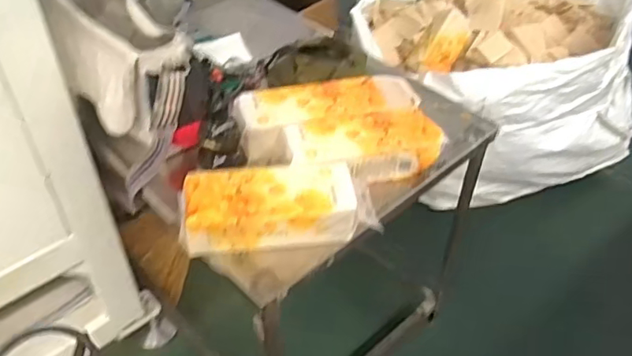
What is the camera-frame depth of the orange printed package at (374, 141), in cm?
118.8
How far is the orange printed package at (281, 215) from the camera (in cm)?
106.1
